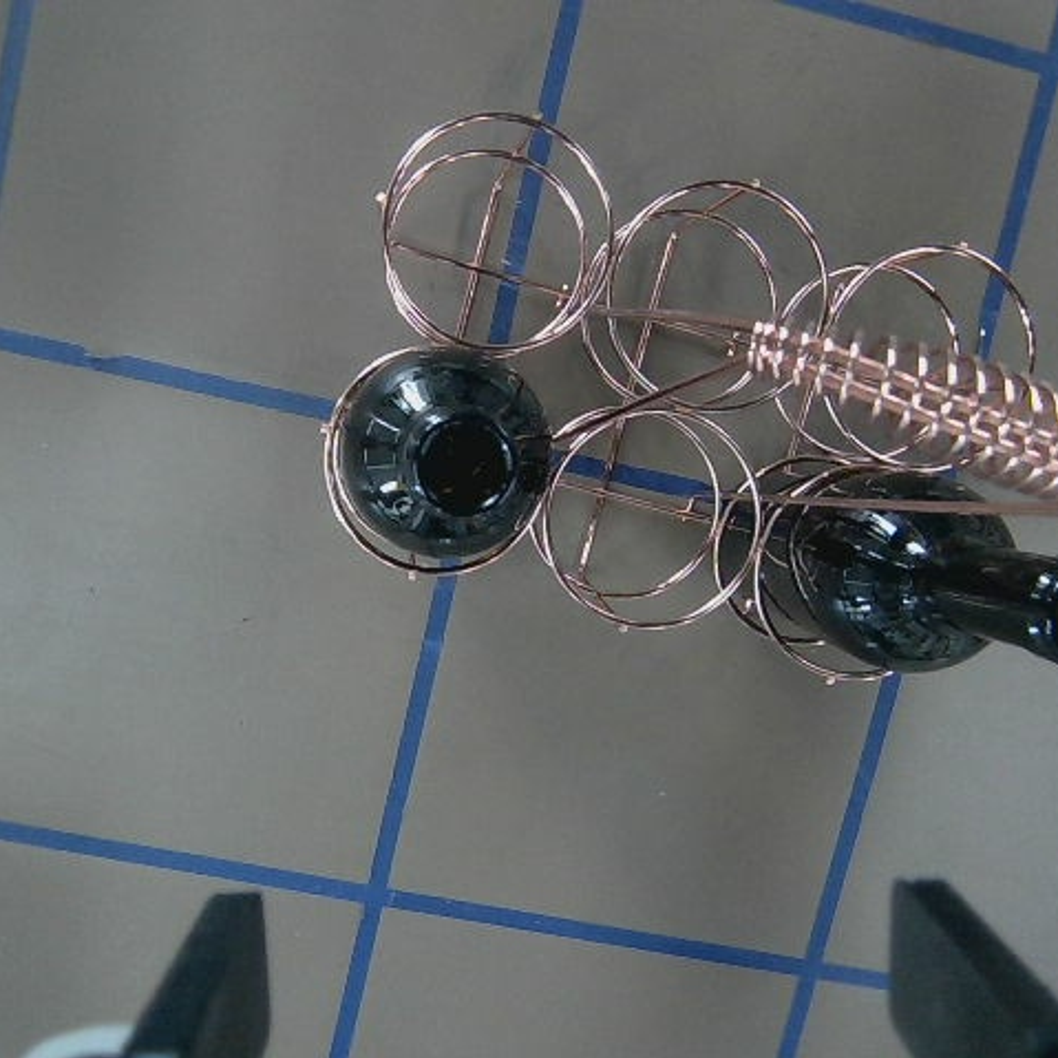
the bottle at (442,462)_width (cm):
7.0
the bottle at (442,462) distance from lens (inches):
9.7
